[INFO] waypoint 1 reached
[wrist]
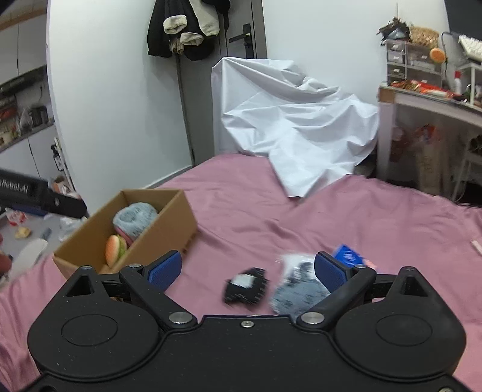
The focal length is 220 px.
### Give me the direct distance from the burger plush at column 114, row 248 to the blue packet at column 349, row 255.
35.1 centimetres

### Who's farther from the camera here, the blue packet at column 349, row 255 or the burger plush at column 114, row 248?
The burger plush

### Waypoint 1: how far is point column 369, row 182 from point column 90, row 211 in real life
152.4 centimetres

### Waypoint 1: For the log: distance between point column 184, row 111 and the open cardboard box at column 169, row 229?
151.8 centimetres

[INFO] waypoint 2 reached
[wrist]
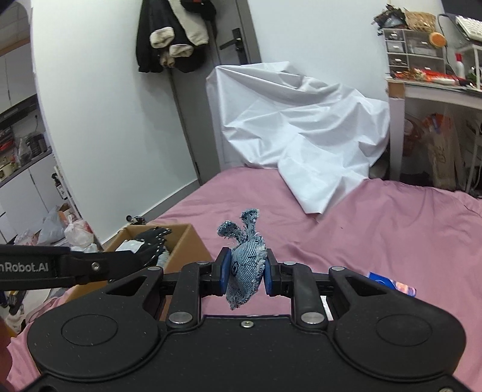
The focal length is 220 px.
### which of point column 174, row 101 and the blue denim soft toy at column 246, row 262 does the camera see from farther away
Point column 174, row 101

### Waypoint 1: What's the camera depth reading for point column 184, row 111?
159.6 centimetres

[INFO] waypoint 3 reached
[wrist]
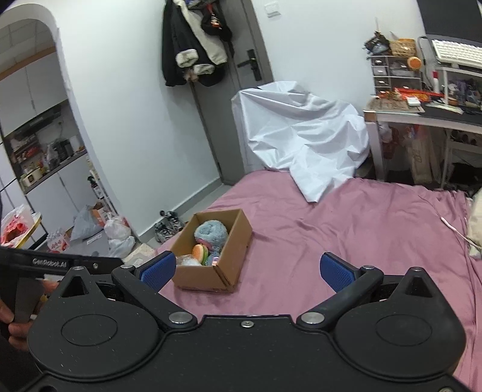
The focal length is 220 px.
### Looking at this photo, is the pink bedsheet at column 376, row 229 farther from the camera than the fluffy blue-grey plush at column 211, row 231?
No

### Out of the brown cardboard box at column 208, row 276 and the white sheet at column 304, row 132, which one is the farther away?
The white sheet

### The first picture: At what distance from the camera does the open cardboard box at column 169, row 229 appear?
30.6 centimetres

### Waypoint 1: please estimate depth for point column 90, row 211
122.3 centimetres

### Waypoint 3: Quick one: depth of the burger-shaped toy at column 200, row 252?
55.4 centimetres

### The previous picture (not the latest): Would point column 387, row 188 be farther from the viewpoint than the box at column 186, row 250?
Yes

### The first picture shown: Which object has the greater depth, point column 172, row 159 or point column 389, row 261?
Point column 172, row 159

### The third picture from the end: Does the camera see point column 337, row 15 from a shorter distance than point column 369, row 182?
No

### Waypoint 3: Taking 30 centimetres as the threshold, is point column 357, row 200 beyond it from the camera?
Yes

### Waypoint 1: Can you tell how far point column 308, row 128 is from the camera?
66.9 centimetres

